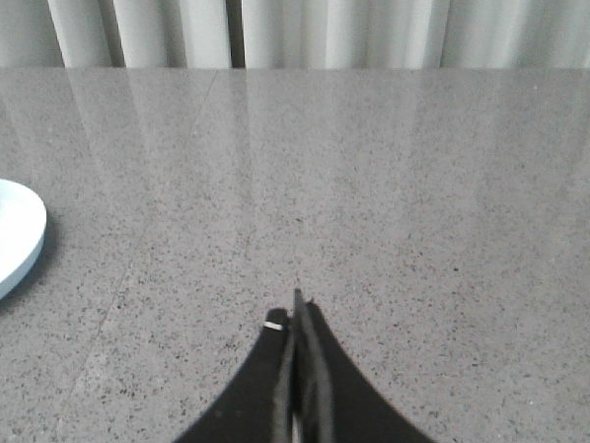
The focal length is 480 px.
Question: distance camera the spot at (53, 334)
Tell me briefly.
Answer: Around 11.9 inches.

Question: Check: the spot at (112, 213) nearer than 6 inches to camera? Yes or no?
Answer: no

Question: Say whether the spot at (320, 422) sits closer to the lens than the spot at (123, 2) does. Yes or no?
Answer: yes

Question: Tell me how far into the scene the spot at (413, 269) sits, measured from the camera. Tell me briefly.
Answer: That's 13.8 inches.

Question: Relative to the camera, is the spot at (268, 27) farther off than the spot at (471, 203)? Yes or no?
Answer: yes

